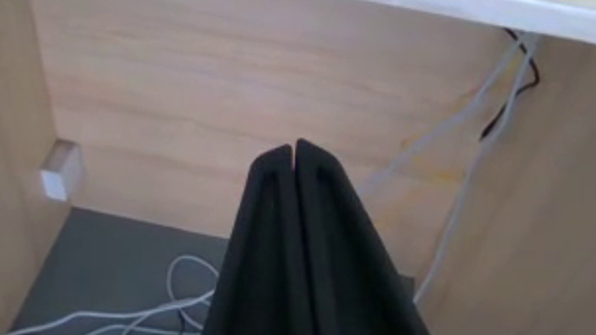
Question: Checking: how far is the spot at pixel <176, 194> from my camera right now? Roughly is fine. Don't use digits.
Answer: One hundred twenty-six centimetres

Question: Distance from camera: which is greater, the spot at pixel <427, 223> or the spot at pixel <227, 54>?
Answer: The spot at pixel <427, 223>

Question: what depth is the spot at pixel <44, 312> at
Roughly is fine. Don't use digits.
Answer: One hundred eighteen centimetres

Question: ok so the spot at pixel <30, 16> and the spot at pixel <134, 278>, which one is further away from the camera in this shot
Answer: The spot at pixel <134, 278>

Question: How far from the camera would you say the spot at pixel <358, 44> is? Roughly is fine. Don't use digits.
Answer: Ninety-six centimetres

